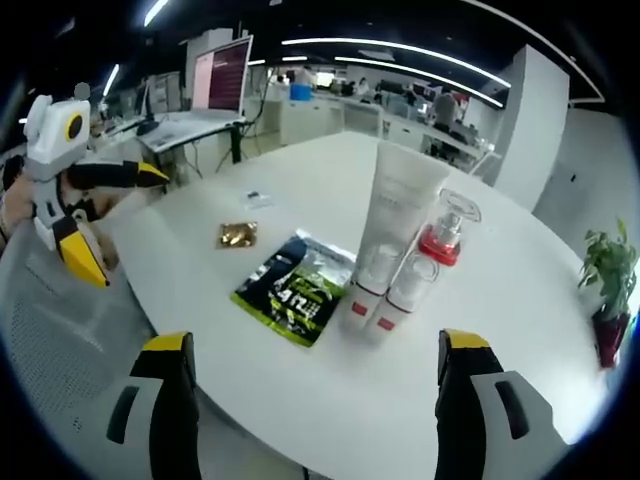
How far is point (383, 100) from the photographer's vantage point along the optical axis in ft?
13.330

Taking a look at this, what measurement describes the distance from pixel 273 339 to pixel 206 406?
0.107m

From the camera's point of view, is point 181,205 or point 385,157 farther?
point 181,205

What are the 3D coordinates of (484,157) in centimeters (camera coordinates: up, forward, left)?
(66.4, 118.2, -132.4)

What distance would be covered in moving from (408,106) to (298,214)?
4197 mm

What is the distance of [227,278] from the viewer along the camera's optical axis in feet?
0.861

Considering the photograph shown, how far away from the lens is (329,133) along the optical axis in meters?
2.302

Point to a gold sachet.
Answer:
(237,235)

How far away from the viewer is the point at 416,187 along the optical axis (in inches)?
5.72

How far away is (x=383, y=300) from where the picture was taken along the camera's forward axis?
167 millimetres

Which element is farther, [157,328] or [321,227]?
[321,227]

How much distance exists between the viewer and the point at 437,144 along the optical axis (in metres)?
2.732

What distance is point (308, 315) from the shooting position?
233 millimetres

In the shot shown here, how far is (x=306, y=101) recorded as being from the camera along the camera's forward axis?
2.488m

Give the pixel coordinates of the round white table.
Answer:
[520,330]

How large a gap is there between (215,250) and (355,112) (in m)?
1.976

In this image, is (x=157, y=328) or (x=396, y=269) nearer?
(x=396, y=269)

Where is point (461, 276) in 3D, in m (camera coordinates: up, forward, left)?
(-0.061, 0.305, -0.254)

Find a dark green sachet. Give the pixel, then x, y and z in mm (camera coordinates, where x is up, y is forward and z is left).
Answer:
(292, 290), at (-60, 257, 30)

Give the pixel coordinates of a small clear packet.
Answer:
(257, 197)

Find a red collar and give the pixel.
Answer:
[442,235]

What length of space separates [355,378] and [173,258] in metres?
0.298

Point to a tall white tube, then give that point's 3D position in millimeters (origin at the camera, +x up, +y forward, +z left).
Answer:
[395,215], at (22, 165, -65)
